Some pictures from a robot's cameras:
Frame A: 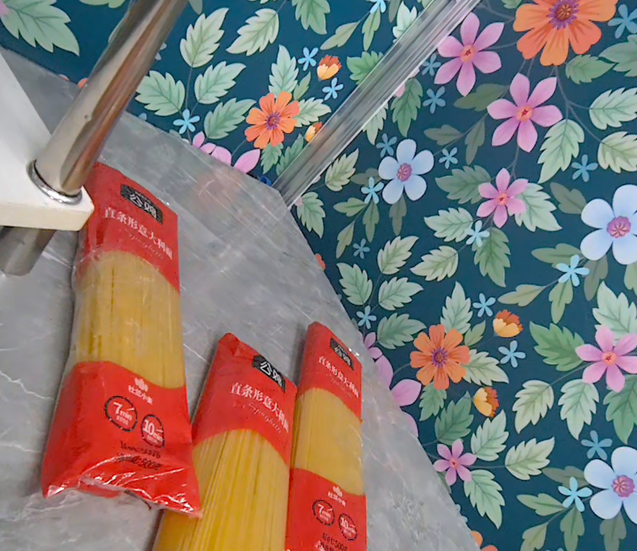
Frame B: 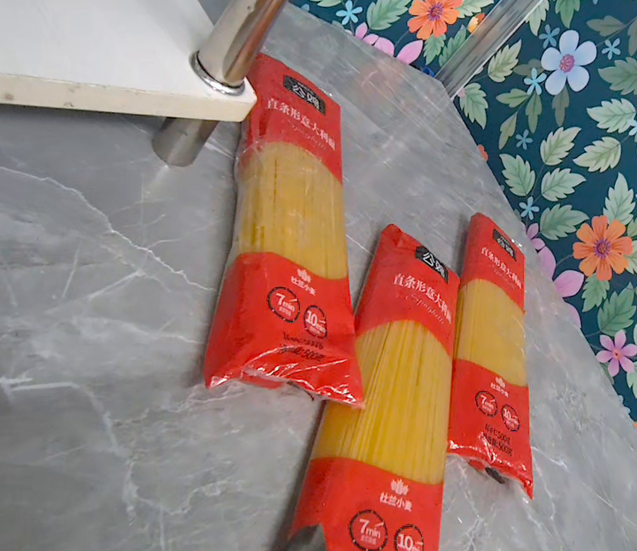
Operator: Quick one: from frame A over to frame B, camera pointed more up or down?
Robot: Down.
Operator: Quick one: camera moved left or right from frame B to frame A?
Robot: Right.
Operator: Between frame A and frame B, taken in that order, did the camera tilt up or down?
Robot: Down.
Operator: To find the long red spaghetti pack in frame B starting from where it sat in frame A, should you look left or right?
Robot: Right.
